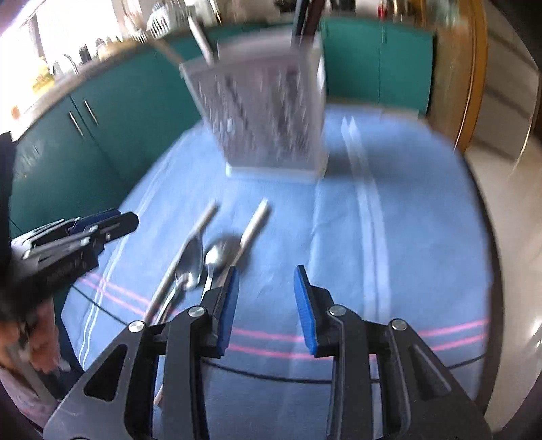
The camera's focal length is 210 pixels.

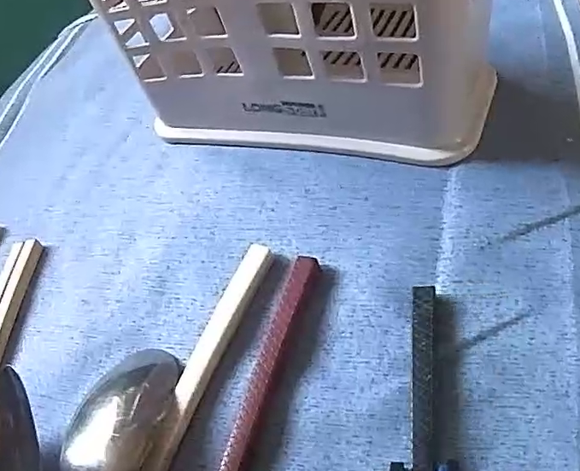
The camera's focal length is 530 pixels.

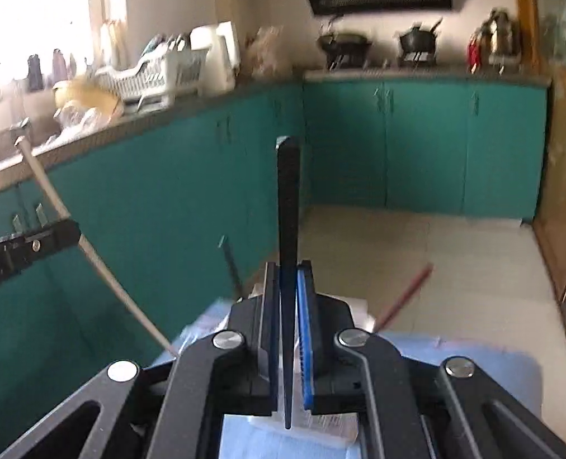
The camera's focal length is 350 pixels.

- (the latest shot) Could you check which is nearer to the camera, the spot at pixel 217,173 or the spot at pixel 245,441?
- The spot at pixel 245,441
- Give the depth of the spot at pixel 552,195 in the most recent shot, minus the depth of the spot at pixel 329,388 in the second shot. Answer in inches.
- 43.2 inches
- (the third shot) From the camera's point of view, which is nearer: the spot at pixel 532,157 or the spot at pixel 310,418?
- The spot at pixel 310,418
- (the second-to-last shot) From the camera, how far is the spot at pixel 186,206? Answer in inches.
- 7.7 inches
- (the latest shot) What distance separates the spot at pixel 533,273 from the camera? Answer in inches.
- 47.7 inches
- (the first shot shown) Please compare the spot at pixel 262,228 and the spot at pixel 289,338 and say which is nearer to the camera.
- The spot at pixel 289,338
